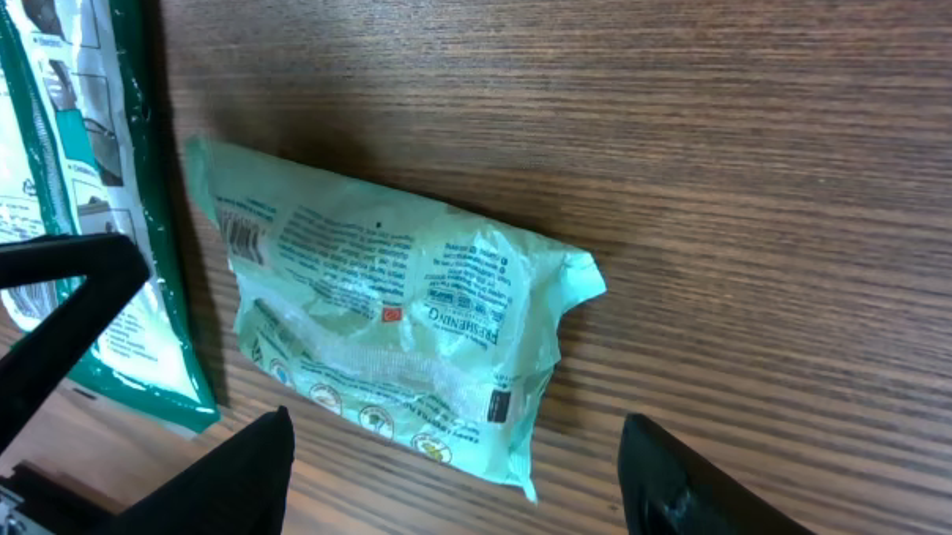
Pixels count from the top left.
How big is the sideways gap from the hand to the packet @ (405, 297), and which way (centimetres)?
Left 1.3cm.
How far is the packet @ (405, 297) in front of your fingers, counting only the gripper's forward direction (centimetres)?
4.2cm.
